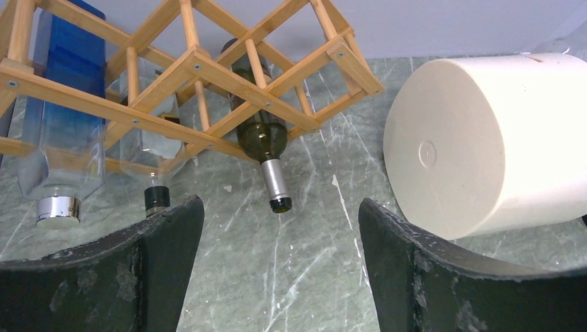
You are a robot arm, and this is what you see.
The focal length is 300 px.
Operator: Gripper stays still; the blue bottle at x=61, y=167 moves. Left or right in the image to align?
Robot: Right
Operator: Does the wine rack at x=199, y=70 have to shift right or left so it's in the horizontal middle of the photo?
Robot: Right
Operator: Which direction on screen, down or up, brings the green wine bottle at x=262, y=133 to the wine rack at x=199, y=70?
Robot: Up
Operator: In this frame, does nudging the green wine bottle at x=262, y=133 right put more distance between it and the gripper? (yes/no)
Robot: No
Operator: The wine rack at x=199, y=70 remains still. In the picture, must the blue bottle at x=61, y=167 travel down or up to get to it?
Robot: Up
